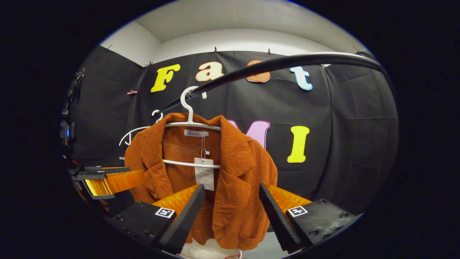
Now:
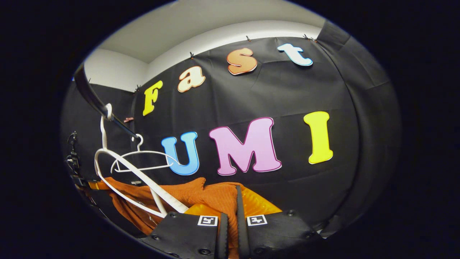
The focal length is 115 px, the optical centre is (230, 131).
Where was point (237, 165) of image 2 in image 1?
hidden
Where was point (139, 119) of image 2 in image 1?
[145, 95]
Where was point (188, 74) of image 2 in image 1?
[208, 67]
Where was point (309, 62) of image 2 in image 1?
[310, 87]
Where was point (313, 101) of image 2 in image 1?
[302, 117]
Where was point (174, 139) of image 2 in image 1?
hidden
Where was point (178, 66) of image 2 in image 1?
[199, 56]
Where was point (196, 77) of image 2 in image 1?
[216, 72]
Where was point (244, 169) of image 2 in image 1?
hidden
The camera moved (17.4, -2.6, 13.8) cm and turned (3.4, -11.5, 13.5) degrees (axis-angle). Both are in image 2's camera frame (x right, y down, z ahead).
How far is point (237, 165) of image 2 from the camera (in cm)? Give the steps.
In image 1: hidden, so can't triangulate
Estimated depth ~ 58.1 cm
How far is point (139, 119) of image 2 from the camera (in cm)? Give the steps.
In image 1: (145, 95)
Lens distortion: too large to triangulate
Estimated depth ~ 83.7 cm
